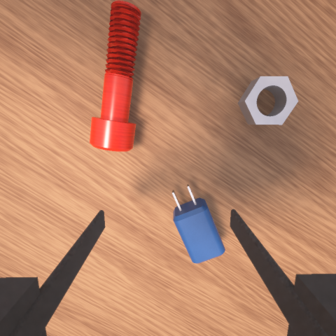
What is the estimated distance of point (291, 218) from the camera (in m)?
0.180

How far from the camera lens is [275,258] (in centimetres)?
18.9

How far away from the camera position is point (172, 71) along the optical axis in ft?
0.515

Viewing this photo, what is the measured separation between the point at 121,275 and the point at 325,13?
267 millimetres

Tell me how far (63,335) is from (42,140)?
19.8cm

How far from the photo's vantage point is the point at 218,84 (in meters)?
0.158

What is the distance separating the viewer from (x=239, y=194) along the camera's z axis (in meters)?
0.177

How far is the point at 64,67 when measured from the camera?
6.25 inches

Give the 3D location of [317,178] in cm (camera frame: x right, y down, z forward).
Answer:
(12.5, 0.8, 17.1)

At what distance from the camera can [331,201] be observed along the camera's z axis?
0.576 feet

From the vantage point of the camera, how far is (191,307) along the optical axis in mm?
203

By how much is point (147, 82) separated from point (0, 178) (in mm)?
149

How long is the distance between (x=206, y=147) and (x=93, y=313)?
196mm

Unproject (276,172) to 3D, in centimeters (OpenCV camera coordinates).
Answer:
(9.0, 0.4, 17.1)

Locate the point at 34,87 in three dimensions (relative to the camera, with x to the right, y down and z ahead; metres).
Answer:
(-0.104, -0.062, 0.163)

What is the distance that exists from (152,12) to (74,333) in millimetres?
299

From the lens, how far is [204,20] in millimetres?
149

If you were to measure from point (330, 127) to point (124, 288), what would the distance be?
228 millimetres
